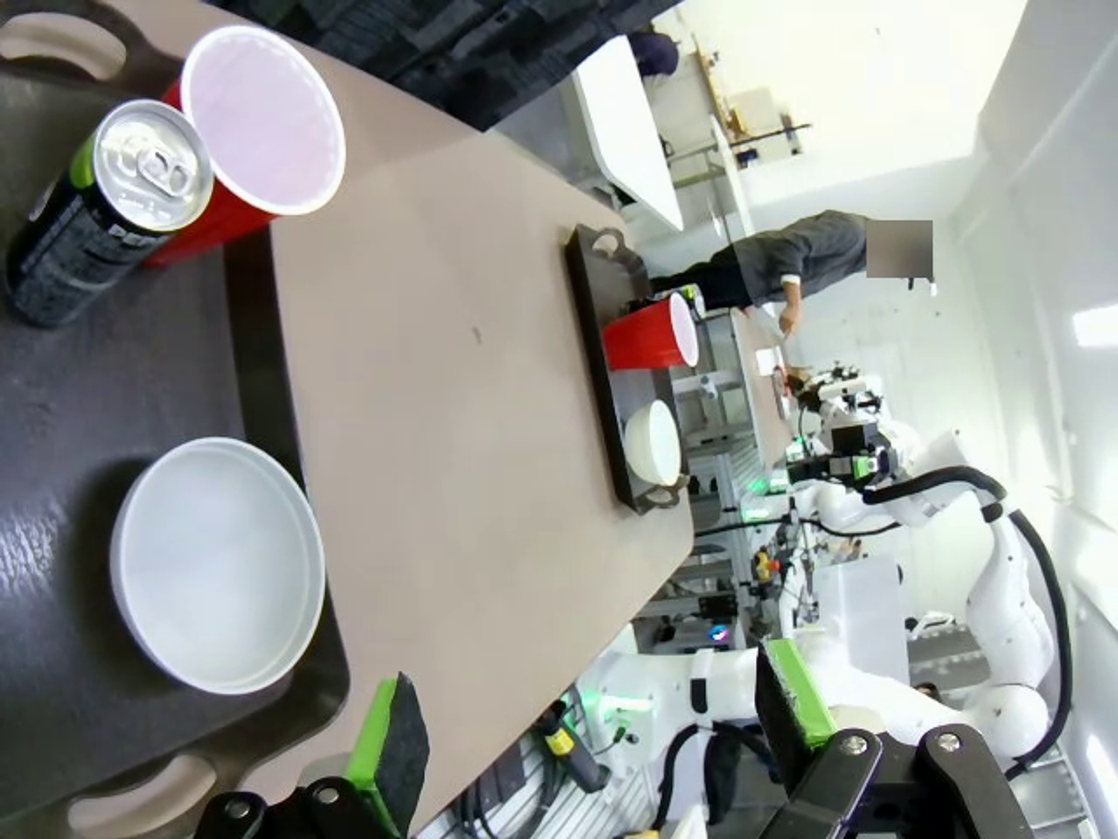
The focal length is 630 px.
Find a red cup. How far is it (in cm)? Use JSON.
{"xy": [650, 339], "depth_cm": 81.5}
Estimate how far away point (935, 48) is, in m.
2.764
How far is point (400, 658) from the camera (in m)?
0.427
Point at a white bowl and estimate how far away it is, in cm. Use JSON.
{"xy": [219, 563], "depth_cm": 29.5}
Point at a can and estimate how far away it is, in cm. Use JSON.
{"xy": [137, 182], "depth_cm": 18.5}
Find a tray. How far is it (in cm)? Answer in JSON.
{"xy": [172, 359], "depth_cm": 29.8}
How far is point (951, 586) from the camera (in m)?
3.677
